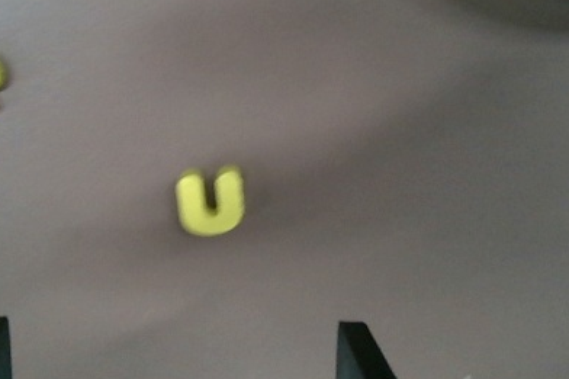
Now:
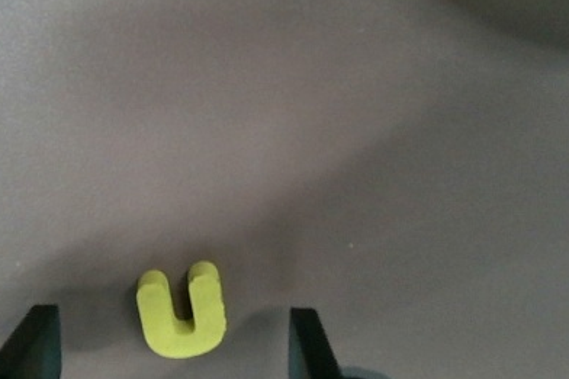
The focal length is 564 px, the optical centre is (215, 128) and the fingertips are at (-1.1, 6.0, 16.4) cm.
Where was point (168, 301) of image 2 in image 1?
[201, 192]
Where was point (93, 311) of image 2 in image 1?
[142, 195]
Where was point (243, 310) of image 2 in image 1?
[258, 204]
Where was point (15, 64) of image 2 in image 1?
[102, 9]
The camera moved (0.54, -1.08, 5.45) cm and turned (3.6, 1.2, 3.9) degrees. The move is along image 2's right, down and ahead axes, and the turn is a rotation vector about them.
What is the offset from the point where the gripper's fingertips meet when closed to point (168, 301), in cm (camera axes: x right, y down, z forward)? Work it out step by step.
In image 1: (201, 192)
Lens distortion: small
With the camera's turn undone = (201, 192) rotated by (-3.6, -1.2, -3.9) degrees = (195, 229)
Parallax in y = 229 - 301 = -72 px
Pixels from centre = 229 - 128 = 101 px
Depth = (focal length * move down - pixels from centre * move ahead) / parallax = (564 * (-1.08) - 101 * 5.45) / (-72) = (-609.12 - 550.45) / (-72) = -1159.57 / (-72) = 16.1 cm
Right of the camera = (x - centre x) * depth / focal length = (168 - 215) * 16.1 / 564 = -1.3 cm
Down from the camera = (y - centre y) * depth / focal length = (301 - 128) * 16.1 / 564 = 4.9 cm
Offset = (right, down, depth) - fingertips = (-1.3, 4.9, 16.1) - (-1.1, 6.0, 16.4) = (-0.2, -1.1, -0.3) cm
Between the fingers? maybe
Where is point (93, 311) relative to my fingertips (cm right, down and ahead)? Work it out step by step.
In image 1: (142, 195)
Lens distortion: small
With the camera's turn undone = (142, 195) rotated by (-3.6, -1.2, -3.9) degrees = (135, 237)
Parallax in y = 237 - 311 = -74 px
Pixels from centre = 237 - 128 = 109 px
Depth = (focal length * move down - pixels from centre * move ahead) / parallax = (564 * (-1.08) - 109 * 5.45) / (-74) = (-609.12 - 594.05) / (-74) = -1203.17 / (-74) = 16.3 cm
Right of the camera = (x - centre x) * depth / focal length = (93 - 215) * 16.3 / 564 = -3.5 cm
Down from the camera = (y - centre y) * depth / focal length = (311 - 128) * 16.3 / 564 = 5.3 cm
Offset = (right, down, depth) - fingertips = (-3.5, 5.3, 16.3) - (-1.1, 6.0, 16.4) = (-2.4, -0.7, -0.1) cm
Between the fingers? maybe
